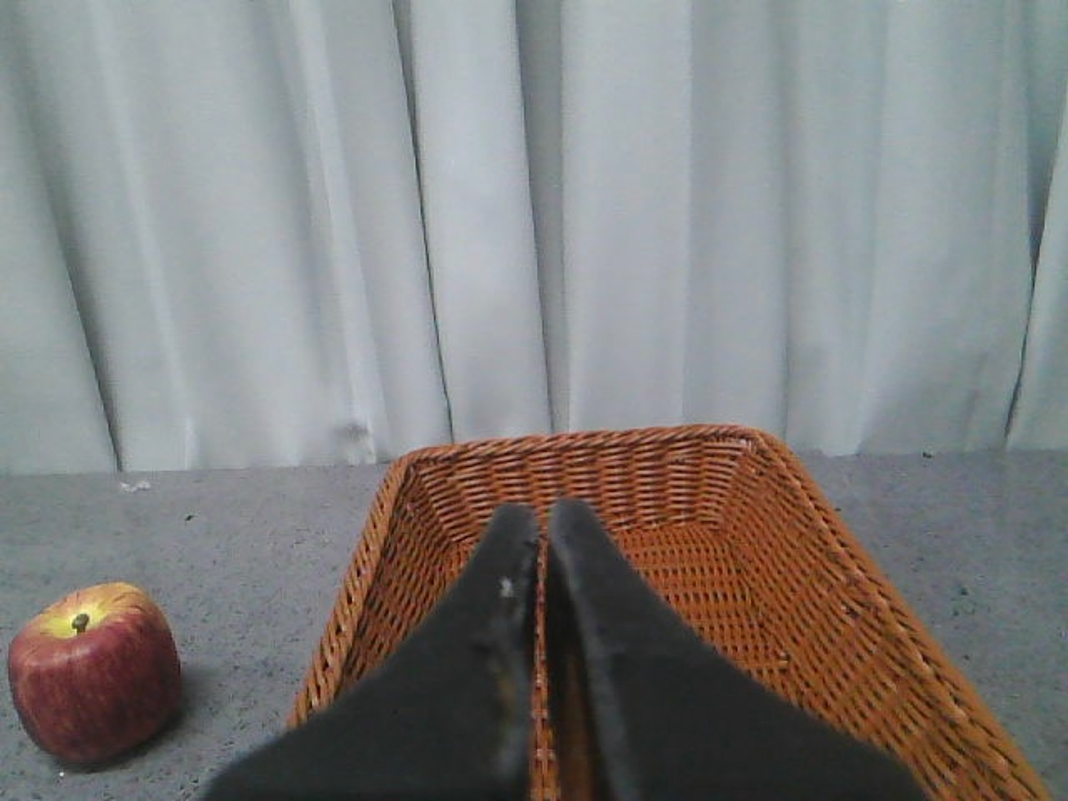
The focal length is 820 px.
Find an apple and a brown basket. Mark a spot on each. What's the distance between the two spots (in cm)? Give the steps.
Apple: at (94, 671), depth ~ 35.1 cm
Brown basket: at (713, 509), depth ~ 51.9 cm
Gap in the image plane ~ 30.1 cm
Depth gap = 51.9 - 35.1 = 16.8 cm
Total distance = sqrt(gap in the image plane**2 + depth gap**2) = sqrt(30.1**2 + 16.8**2) = 34.5 cm
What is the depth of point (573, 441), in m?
0.525
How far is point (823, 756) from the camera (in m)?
0.057
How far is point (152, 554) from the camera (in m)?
0.557
